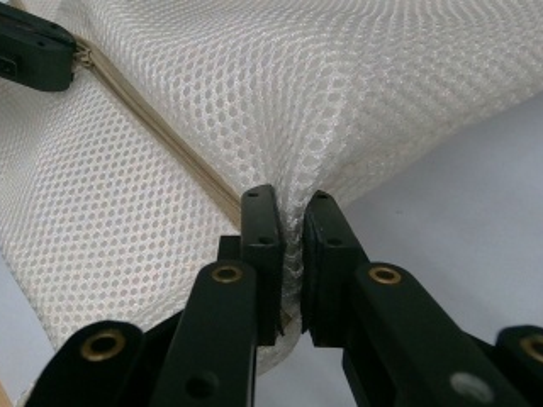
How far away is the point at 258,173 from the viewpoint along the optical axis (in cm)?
11.5

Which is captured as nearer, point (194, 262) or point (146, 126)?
point (194, 262)

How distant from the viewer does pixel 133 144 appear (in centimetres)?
15.2

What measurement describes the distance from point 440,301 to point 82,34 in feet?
0.668

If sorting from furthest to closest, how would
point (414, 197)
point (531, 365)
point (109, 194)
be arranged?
point (414, 197) > point (109, 194) > point (531, 365)

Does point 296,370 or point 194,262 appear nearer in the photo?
point 194,262

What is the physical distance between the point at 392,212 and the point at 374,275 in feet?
0.355

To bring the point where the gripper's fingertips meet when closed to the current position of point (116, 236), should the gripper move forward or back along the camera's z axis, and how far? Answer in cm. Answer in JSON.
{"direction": "forward", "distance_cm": 2.3}

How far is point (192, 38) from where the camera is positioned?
0.451 feet

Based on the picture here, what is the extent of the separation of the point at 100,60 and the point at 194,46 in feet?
0.206

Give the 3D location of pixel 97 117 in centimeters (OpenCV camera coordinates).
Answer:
(-7.8, -3.9, 16.1)

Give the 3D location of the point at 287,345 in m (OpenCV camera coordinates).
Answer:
(0.004, 0.035, 0.092)

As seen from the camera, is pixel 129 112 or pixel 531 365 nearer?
pixel 531 365

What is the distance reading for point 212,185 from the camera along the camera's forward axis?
13.0cm

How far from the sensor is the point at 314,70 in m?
0.103

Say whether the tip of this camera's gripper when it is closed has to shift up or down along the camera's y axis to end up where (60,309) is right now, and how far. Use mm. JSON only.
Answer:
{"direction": "down", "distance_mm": 32}

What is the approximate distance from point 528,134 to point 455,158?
33mm

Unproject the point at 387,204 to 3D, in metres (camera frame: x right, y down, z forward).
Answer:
(0.054, 0.000, 0.174)

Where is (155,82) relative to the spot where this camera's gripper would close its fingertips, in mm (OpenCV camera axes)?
(-46, -52, 22)

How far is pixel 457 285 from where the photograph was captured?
153 mm

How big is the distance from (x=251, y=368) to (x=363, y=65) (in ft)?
0.269

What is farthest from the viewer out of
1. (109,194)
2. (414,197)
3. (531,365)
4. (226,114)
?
(414,197)

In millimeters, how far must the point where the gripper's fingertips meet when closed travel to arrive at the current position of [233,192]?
22

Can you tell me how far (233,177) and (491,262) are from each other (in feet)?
0.369

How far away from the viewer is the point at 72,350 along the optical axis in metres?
0.054

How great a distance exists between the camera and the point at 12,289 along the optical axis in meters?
0.194

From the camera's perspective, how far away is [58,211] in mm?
147
